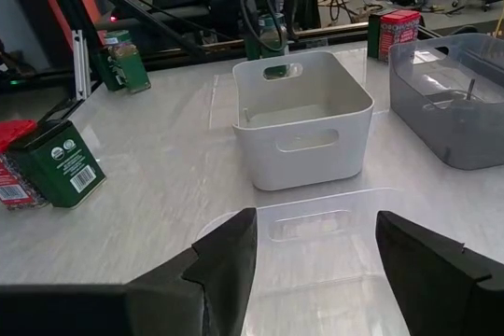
If we cropped this photo down to only its right half, would the green-lidded jar near (50,154) still be in it? No
Moving the green-lidded jar near (50,154) which way, right or left, would make it less off-centre in the picture? Right
